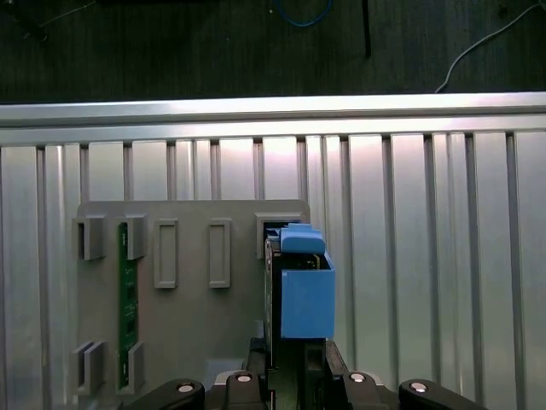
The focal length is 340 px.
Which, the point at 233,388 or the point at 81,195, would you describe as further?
the point at 81,195

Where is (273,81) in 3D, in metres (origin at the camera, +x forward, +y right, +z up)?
(1.128, 0.001, 0.425)

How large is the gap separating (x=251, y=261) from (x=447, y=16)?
1.279 m

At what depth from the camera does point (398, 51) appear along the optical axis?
1147mm

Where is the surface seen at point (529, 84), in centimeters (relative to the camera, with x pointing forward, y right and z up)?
(115.9, 89.0, 43.2)

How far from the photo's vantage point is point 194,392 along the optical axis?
0.099 m

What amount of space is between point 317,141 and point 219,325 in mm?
186

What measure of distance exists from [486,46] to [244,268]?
1308mm

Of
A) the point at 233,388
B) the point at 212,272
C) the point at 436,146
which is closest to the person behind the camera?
the point at 233,388

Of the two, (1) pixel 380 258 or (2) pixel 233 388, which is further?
(1) pixel 380 258

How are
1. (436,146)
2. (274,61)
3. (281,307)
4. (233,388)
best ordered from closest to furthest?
(233,388)
(281,307)
(436,146)
(274,61)

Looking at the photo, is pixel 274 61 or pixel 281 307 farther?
pixel 274 61

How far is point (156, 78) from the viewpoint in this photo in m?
1.117

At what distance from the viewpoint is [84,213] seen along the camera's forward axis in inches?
11.55

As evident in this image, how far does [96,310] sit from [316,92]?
3.320 ft

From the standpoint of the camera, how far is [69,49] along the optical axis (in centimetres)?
111.4

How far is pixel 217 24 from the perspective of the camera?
1.126 m

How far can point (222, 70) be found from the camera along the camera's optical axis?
44.23 inches

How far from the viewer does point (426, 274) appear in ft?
1.015

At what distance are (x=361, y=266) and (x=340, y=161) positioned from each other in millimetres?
99

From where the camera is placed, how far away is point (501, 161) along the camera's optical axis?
0.313 m

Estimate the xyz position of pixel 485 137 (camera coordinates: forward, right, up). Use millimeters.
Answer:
(313, 199, 66)

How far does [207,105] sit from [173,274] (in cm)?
15.3
